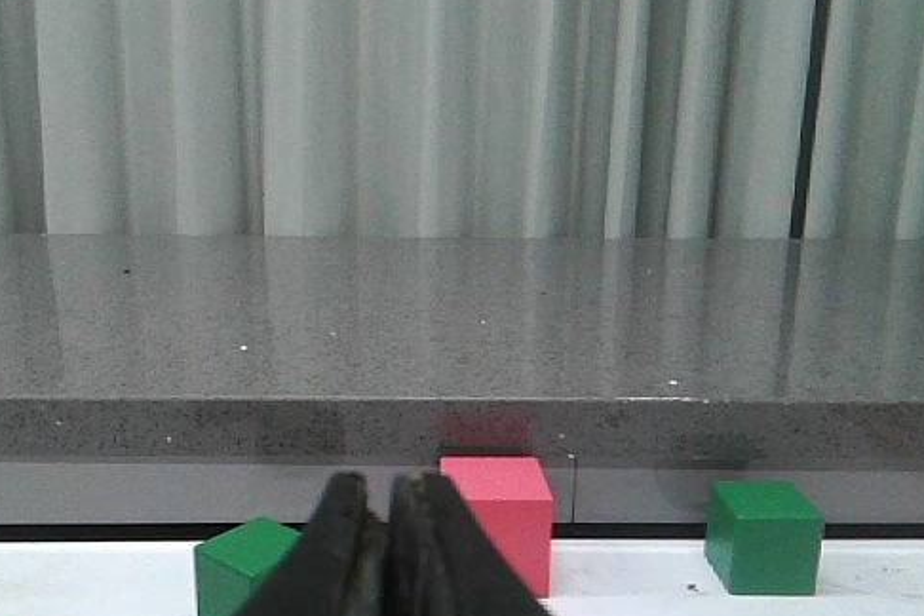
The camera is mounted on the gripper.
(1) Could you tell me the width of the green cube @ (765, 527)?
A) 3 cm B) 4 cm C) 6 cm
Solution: C
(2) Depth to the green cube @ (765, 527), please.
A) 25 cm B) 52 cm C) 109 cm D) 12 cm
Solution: B
